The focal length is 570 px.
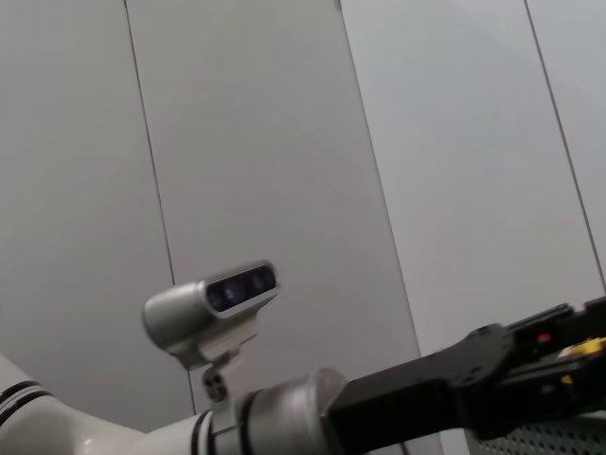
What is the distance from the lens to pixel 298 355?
2.940 feet

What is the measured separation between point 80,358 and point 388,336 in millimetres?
498

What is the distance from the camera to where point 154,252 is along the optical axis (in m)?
0.812

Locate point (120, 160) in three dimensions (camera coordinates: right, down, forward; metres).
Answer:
(-0.266, -0.096, 0.813)

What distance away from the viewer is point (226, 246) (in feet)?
2.851

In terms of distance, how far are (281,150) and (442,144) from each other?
0.855ft

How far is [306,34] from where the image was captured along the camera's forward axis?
1.020 m

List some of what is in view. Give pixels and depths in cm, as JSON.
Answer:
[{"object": "perforated box", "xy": [540, 441], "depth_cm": 40.4}]

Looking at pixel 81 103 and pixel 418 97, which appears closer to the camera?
pixel 81 103

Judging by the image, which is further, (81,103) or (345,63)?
(345,63)

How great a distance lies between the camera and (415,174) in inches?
38.82

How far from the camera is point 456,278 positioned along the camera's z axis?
2.990 feet

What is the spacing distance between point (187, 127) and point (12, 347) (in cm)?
38.5

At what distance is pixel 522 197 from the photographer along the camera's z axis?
0.778m

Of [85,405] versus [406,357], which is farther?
[406,357]

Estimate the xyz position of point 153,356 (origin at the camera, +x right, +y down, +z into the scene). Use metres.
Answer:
(-0.212, 0.174, 0.785)

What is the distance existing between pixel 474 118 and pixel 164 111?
1.509 ft

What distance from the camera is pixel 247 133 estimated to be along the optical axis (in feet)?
3.030
